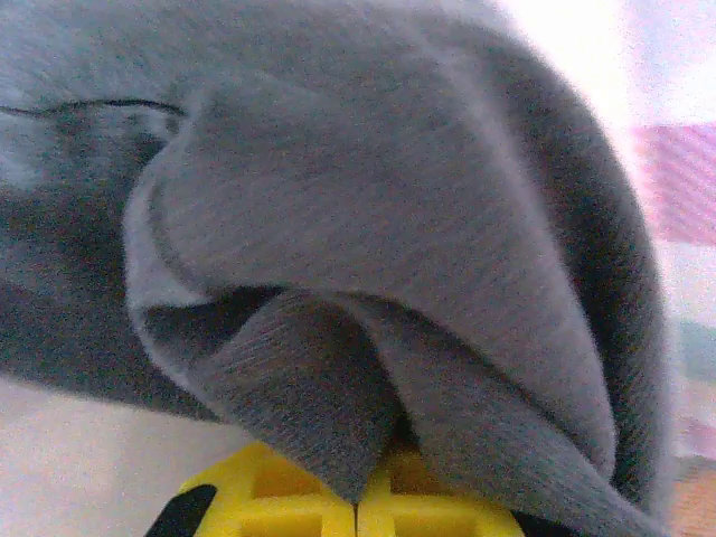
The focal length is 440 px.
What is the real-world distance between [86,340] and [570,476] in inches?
3.79

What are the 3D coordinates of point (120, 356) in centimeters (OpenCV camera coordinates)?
(-5.3, 2.0, 9.9)

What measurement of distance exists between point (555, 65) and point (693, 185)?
0.124 meters

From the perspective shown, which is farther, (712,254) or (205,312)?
(712,254)

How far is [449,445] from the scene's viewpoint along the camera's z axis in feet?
0.201

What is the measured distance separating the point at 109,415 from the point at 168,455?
0.021 metres

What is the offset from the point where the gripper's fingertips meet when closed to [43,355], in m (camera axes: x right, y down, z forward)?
(-0.067, -0.017, 0.000)

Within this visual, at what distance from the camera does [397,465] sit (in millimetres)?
70

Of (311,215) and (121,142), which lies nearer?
(311,215)

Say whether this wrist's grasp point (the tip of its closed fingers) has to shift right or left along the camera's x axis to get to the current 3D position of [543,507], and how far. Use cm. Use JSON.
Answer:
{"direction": "right", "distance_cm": 2.4}

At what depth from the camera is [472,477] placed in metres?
0.061

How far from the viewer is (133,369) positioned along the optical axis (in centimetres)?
10.1

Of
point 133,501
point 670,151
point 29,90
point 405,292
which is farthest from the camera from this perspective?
point 670,151

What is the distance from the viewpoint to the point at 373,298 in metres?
0.068

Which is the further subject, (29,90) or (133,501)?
(133,501)

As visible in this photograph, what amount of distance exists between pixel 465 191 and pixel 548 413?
35mm

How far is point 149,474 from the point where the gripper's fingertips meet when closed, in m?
0.062

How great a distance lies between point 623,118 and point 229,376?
0.720 feet

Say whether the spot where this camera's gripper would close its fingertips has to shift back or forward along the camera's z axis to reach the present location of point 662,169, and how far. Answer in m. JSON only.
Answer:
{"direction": "forward", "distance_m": 0.139}

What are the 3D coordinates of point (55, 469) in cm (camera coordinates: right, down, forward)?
(-6.9, 4.7, 10.2)

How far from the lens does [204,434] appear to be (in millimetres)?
121

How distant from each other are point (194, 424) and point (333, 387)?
0.070 meters

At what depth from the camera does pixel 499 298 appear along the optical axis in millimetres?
65

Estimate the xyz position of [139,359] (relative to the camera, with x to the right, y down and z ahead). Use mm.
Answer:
(-49, 21, 101)

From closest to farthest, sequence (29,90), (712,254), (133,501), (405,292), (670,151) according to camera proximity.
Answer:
(405,292)
(29,90)
(133,501)
(670,151)
(712,254)

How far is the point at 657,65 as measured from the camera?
195 mm

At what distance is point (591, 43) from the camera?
0.176m
